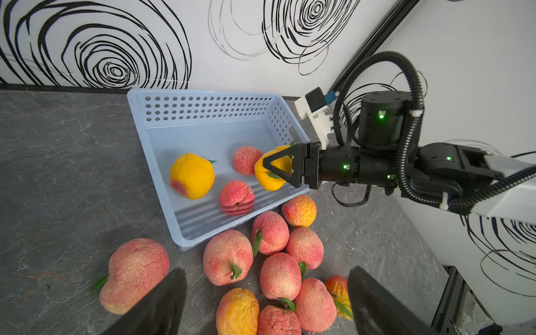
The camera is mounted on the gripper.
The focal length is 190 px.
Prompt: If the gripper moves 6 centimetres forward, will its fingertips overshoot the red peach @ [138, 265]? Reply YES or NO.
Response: NO

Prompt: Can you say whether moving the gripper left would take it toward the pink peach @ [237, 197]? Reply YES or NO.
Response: YES

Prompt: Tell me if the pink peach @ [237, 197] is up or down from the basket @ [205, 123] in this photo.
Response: down

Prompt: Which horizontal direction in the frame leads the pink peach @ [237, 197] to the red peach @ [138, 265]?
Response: left

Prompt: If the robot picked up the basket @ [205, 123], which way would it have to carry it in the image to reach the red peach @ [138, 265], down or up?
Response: down

